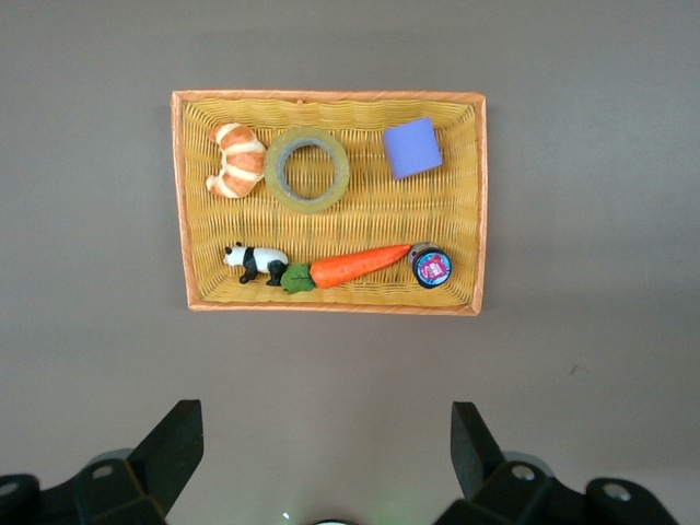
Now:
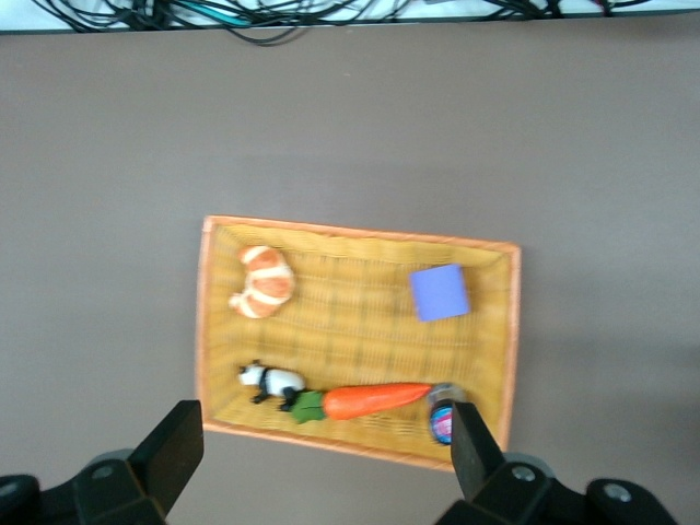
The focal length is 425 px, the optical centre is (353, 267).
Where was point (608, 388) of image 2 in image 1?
[568, 232]
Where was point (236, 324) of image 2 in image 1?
[215, 207]
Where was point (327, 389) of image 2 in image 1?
[311, 262]
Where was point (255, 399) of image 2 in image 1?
[242, 279]
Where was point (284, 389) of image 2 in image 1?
[270, 265]
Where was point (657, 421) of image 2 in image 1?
[609, 256]
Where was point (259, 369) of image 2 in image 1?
[243, 249]
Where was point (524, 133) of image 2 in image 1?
out of view
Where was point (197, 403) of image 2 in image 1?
on the gripper
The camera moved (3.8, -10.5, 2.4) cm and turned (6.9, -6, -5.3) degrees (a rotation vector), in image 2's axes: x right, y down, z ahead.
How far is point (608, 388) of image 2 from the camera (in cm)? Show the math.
Match in image 1: (568, 232)
Lens distortion: small
Without the rotation = (568, 232) rotated by (-6.9, 6, 5.3) degrees = (627, 306)
Parallax in y = 306 - 388 = -82 px
Pixels from centre = 306 - 267 = 39 px
Depth = (focal length * move down - pixels from centre * move ahead) / parallax = (425 * (-10.5) - 39 * 2.4) / (-82) = (-4462.5 - 93.6) / (-82) = -4556.1 / (-82) = 55.6 cm
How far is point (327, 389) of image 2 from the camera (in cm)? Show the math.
Match in image 1: (311, 262)
Lens distortion: small
Without the rotation = (311, 262) rotated by (-6.9, 6, 5.3) degrees = (354, 311)
Parallax in y = 311 - 389 = -78 px
Pixels from centre = 311 - 267 = 44 px
Depth = (focal length * move down - pixels from centre * move ahead) / parallax = (425 * (-10.5) - 44 * 2.4) / (-78) = (-4462.5 - 105.6) / (-78) = -4568.1 / (-78) = 58.6 cm
